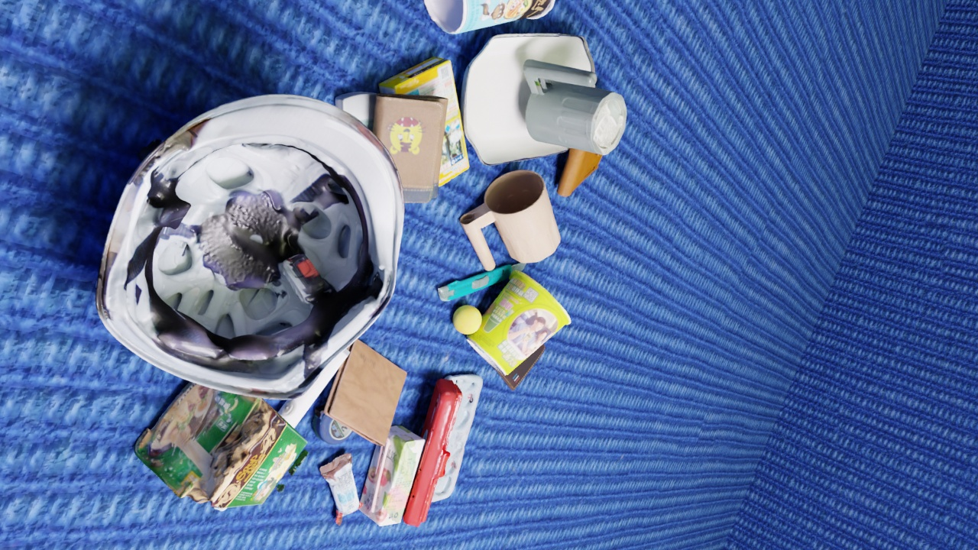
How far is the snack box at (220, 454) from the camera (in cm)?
70.8
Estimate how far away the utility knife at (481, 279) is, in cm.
99.5
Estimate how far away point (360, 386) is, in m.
0.85
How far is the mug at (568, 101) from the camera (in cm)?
88.5
